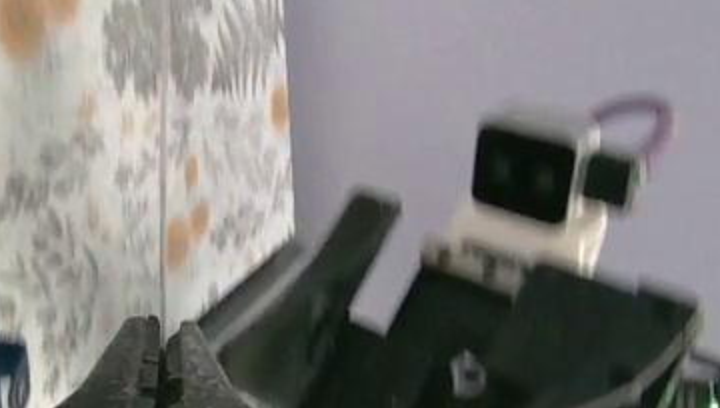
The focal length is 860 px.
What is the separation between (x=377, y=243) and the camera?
35.9 cm

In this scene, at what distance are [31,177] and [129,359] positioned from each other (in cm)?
35.0

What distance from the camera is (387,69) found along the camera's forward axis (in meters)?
0.783

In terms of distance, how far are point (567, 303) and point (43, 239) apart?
26.8 cm

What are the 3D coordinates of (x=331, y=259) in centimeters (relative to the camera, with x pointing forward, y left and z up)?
(34.6, 1.3, -2.2)

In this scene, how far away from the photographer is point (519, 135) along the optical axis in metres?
0.364

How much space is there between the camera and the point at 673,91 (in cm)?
73.5

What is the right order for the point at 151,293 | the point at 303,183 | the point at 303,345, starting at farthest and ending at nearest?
the point at 303,183 > the point at 151,293 > the point at 303,345

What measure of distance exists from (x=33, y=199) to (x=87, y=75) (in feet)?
0.283

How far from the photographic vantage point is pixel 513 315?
1.114ft

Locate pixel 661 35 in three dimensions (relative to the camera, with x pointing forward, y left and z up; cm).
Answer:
(72.5, -22.3, 12.9)

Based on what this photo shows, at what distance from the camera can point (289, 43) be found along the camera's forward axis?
31.19 inches

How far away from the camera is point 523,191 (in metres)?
0.370

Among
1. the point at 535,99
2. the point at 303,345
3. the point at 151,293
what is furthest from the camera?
the point at 535,99

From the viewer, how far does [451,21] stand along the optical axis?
75.9cm

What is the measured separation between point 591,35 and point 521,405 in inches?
18.78

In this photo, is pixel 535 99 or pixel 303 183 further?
pixel 303 183

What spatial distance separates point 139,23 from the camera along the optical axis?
531 millimetres

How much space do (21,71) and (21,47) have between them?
12 mm

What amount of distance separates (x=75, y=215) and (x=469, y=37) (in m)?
0.407

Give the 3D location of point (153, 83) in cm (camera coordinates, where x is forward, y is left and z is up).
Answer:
(55.0, 13.5, 7.9)

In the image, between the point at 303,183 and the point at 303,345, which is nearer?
the point at 303,345
